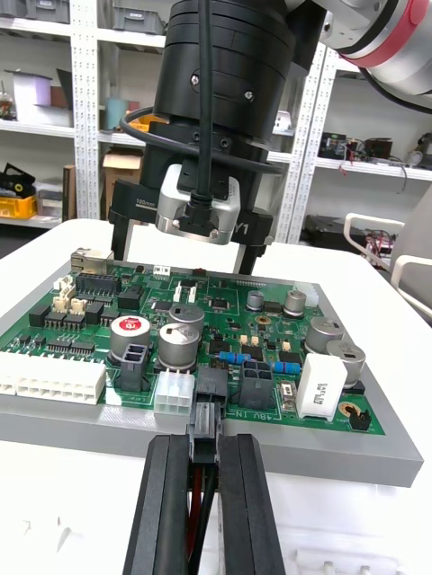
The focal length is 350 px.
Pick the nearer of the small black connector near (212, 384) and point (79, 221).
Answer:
the small black connector near (212, 384)
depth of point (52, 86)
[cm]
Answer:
218.6 centimetres
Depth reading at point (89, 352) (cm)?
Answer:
17.0 centimetres
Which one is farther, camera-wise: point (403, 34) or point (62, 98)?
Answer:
point (62, 98)
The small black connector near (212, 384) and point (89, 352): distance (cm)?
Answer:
6.6 centimetres
